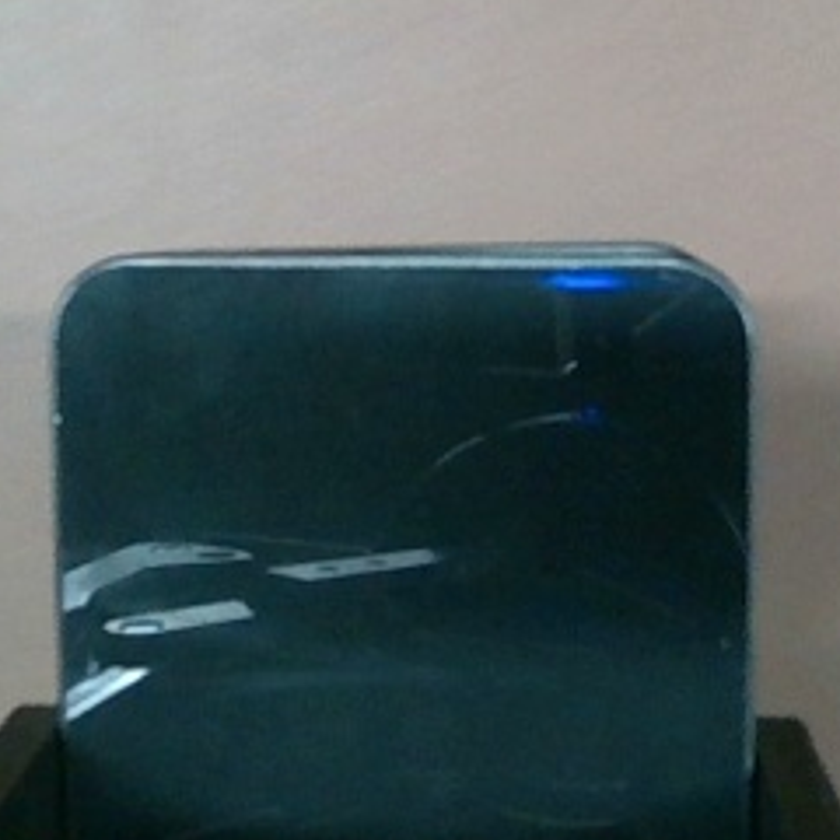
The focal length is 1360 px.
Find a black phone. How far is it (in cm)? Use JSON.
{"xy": [404, 512], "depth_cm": 13.9}
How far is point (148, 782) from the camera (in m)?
0.14
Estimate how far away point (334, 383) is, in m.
0.14
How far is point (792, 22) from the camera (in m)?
0.21
